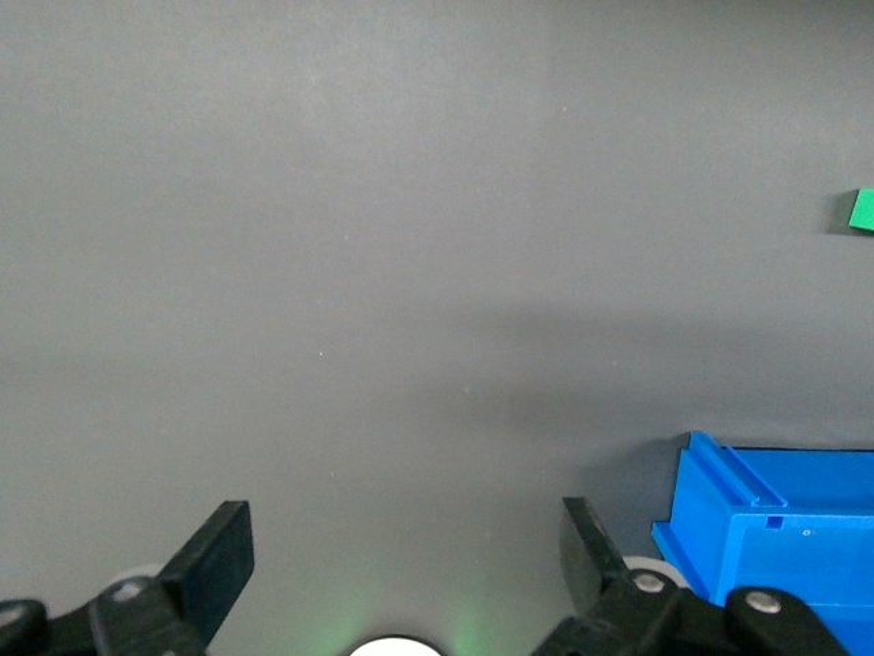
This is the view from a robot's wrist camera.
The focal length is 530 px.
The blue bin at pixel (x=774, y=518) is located 0.412 m from the end effector's fingertips.
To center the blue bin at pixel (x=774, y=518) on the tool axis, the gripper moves 0.290 m right and 0.117 m down.
